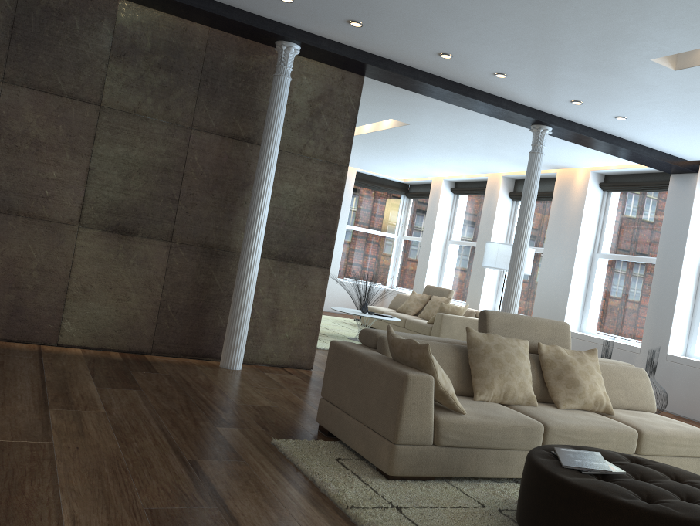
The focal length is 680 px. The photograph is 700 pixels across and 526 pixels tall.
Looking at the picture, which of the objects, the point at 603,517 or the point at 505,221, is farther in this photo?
the point at 505,221

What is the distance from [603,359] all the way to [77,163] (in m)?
4.49

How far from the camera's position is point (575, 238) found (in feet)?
32.3

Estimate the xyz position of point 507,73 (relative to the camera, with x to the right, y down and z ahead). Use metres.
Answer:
(1.40, -1.69, 6.06)

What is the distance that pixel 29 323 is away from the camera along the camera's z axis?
5.57 metres

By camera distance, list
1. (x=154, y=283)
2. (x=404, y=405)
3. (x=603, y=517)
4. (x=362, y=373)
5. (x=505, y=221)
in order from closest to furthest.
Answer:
(x=603, y=517), (x=404, y=405), (x=362, y=373), (x=154, y=283), (x=505, y=221)

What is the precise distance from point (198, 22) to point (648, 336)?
6373 millimetres

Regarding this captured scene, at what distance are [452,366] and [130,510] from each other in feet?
7.39

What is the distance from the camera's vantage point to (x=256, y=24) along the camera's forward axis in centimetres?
573

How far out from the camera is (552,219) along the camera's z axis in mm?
10326

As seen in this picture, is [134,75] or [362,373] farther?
[134,75]

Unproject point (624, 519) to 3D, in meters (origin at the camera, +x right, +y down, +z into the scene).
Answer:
(1.08, 1.01, 2.68)

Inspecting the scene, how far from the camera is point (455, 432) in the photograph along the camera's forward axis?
369 centimetres

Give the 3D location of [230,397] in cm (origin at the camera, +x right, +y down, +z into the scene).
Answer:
(-85, 96, 492)

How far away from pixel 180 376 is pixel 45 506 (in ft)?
8.96

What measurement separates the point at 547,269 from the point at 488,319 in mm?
5993

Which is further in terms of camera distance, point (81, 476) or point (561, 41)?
point (561, 41)

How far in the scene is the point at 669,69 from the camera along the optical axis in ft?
17.2

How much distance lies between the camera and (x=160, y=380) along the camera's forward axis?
16.7 feet

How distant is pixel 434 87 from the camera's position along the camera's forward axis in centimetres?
656

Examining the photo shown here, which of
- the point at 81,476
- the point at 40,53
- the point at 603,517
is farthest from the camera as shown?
the point at 40,53

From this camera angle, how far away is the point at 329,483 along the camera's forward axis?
3361 mm

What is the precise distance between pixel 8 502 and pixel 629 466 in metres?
2.73
